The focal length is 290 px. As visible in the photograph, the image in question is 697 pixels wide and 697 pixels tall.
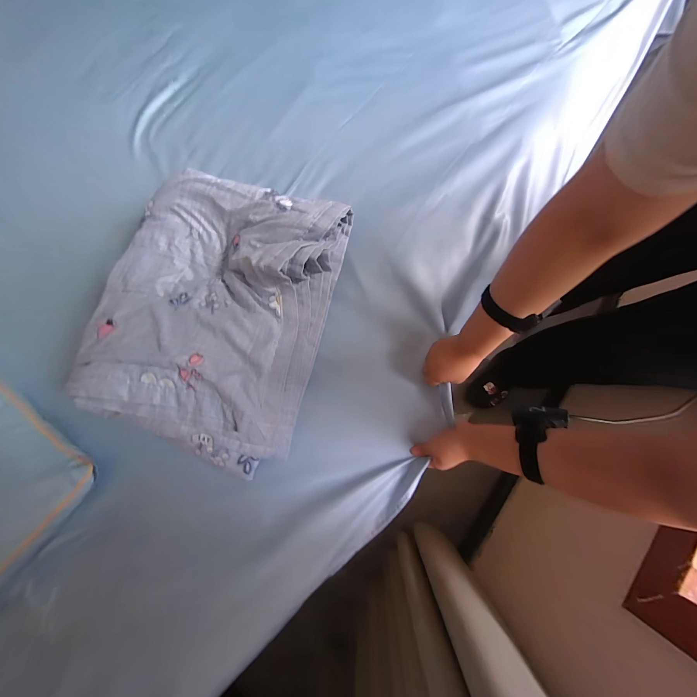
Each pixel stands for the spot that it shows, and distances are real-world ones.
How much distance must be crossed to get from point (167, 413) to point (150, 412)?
2.6 centimetres

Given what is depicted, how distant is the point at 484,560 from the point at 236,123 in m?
1.260

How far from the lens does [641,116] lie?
0.658 feet

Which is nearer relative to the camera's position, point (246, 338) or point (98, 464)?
point (246, 338)

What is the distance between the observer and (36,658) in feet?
1.461

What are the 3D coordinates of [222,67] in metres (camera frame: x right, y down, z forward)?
(-0.330, -0.738, 0.769)

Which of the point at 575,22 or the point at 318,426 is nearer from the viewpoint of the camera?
the point at 318,426

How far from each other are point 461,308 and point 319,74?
67.9cm

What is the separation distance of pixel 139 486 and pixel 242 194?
0.569m

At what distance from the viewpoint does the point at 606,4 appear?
660 millimetres

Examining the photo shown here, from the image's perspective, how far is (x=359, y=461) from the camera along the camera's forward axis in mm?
518

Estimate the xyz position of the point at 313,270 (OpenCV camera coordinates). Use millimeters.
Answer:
(-65, -143, 539)

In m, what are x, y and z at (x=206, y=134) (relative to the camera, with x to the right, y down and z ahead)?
(-0.352, -0.534, 0.729)

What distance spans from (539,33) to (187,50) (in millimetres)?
899

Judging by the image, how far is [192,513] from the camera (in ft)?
1.675

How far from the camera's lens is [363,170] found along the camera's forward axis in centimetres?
64.2

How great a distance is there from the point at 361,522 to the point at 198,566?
27.7 centimetres

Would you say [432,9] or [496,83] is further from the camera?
[432,9]

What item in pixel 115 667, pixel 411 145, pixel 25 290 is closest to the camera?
pixel 115 667

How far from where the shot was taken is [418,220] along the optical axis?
1.956 feet

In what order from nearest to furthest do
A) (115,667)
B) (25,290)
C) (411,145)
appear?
1. (115,667)
2. (411,145)
3. (25,290)

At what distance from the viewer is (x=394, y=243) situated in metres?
0.585

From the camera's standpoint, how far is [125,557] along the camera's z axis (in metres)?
0.488
